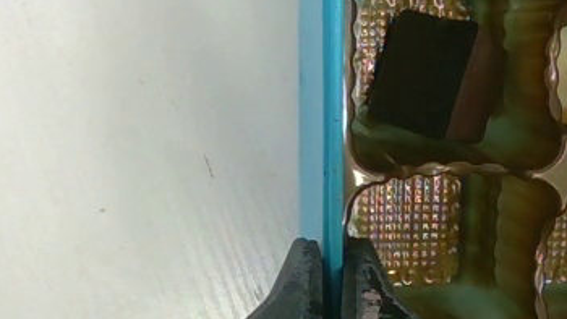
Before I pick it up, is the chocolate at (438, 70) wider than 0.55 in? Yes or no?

yes

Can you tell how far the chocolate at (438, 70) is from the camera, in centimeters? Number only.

17.6

